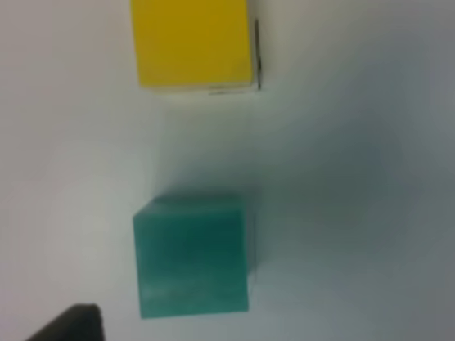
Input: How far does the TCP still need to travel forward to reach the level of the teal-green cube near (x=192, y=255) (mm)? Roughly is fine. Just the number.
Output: 65
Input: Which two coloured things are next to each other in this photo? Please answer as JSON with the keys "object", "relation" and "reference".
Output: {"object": "teal-green block", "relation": "next to", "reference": "yellow block"}
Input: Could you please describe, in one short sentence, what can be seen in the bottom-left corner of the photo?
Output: A blurry, dark shape pokes into view there.
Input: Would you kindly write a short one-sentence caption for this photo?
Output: A yellow block and a teal-green block sit on a pale, plain surface.
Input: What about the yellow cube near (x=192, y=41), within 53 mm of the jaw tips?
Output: Nope.
